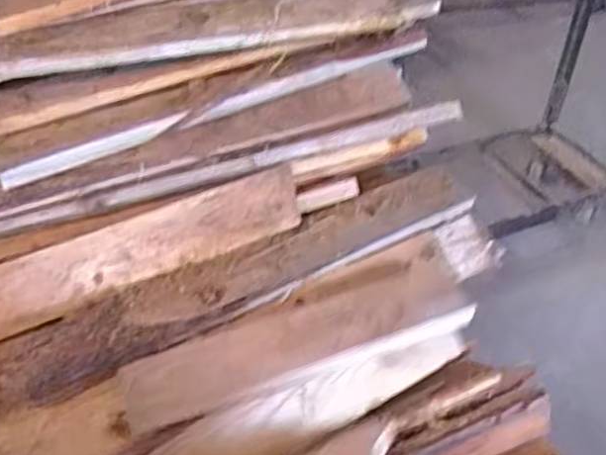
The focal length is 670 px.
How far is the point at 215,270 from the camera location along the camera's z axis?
2.143 ft

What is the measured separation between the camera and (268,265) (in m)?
0.662

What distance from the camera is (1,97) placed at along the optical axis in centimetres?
67.4

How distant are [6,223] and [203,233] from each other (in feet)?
0.613

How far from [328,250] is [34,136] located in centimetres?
31.7

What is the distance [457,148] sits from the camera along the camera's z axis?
2.652 meters

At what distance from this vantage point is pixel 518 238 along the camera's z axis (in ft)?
7.360

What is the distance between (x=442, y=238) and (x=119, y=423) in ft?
1.305

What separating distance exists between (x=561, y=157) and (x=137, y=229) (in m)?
2.401

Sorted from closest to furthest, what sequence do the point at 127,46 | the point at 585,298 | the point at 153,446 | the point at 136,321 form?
1. the point at 153,446
2. the point at 136,321
3. the point at 127,46
4. the point at 585,298

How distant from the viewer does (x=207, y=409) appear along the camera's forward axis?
56.5cm

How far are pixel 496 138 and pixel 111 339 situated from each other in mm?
2329

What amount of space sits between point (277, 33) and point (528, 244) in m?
1.752

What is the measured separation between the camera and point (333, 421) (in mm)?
636

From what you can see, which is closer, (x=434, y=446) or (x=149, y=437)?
(x=149, y=437)

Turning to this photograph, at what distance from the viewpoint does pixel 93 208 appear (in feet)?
2.096

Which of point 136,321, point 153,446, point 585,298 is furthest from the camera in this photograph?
point 585,298

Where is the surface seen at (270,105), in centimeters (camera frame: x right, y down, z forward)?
(-3.5, -13.1, 70.9)

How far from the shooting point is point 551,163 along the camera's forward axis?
2.706 m

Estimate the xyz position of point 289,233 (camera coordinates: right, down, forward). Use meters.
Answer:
(-0.014, 0.006, 0.693)

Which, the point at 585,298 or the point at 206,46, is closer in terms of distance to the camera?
the point at 206,46

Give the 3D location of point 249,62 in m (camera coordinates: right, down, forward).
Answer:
(-0.059, -0.180, 0.721)
